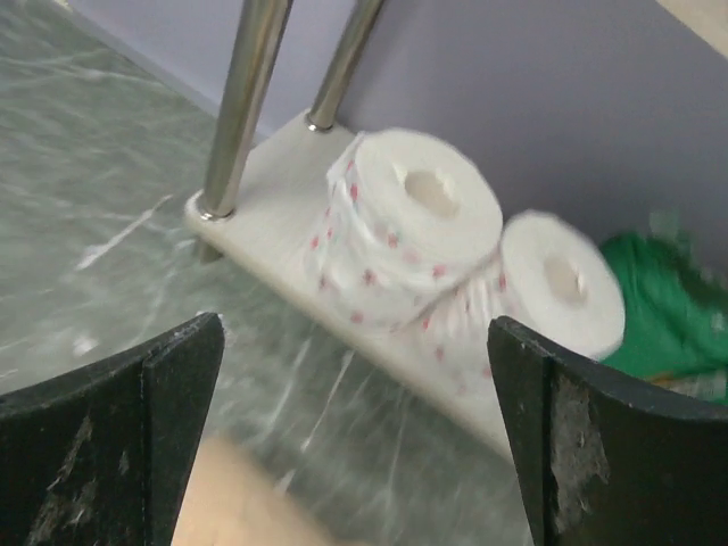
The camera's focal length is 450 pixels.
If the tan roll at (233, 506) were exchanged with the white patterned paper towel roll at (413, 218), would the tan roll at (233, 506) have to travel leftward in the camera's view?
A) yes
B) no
B)

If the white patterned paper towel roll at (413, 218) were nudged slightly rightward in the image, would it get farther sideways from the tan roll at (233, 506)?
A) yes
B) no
A)

